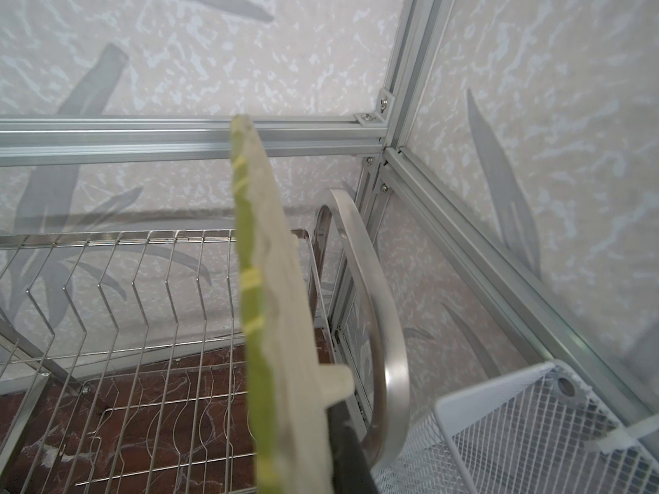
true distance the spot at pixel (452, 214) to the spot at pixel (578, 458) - 19 cm.
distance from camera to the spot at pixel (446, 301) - 31 cm.
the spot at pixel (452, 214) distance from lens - 26 cm.
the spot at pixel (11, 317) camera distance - 37 cm.
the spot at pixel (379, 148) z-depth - 33 cm.
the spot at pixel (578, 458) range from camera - 20 cm.
